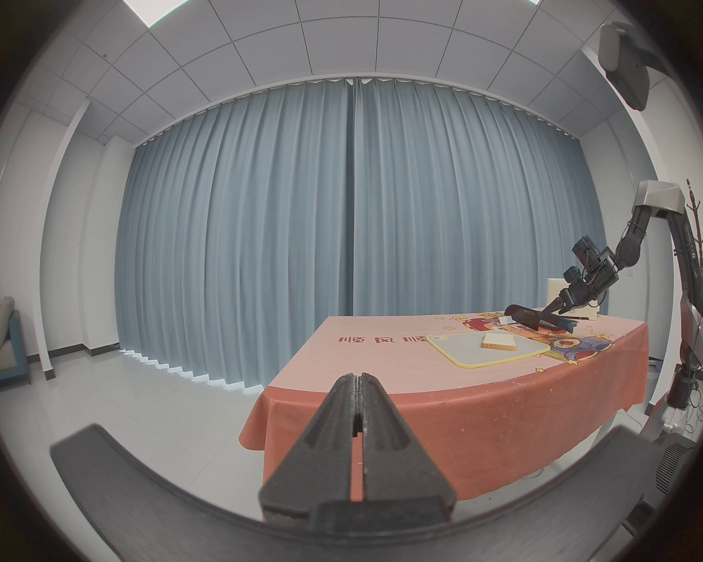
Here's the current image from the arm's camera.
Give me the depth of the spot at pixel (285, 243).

The depth of the spot at pixel (285, 243) is 1.30m.

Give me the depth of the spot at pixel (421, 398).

The depth of the spot at pixel (421, 398) is 0.21m.

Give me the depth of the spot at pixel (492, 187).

The depth of the spot at pixel (492, 187) is 1.26m.

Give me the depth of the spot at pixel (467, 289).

The depth of the spot at pixel (467, 289) is 1.26m.

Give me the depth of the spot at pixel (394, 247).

The depth of the spot at pixel (394, 247) is 1.29m.

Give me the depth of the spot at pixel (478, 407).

The depth of the spot at pixel (478, 407) is 0.19m.

